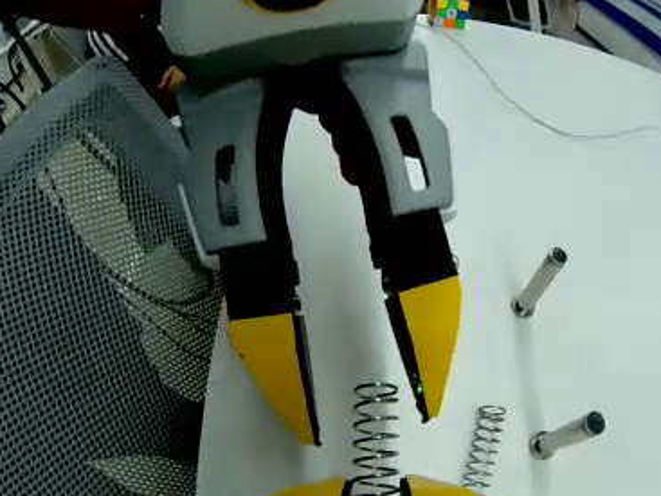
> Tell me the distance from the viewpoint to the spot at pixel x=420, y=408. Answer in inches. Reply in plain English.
It's roughly 4.4 inches from the lens.
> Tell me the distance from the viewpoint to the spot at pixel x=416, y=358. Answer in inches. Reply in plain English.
It's roughly 4.3 inches from the lens.
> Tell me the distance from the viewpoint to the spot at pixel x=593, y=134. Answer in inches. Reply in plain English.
It's roughly 13.8 inches from the lens.
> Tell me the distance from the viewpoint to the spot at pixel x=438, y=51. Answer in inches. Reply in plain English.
It's roughly 18.6 inches from the lens.
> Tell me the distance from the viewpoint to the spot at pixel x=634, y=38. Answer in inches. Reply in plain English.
It's roughly 81.9 inches from the lens.
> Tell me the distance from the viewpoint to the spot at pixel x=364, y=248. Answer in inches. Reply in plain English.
It's roughly 10.2 inches from the lens.
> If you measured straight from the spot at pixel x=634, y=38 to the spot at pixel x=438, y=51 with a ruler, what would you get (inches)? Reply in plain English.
Around 128.0 inches.
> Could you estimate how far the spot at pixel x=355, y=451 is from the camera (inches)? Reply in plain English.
The depth is 6.9 inches.
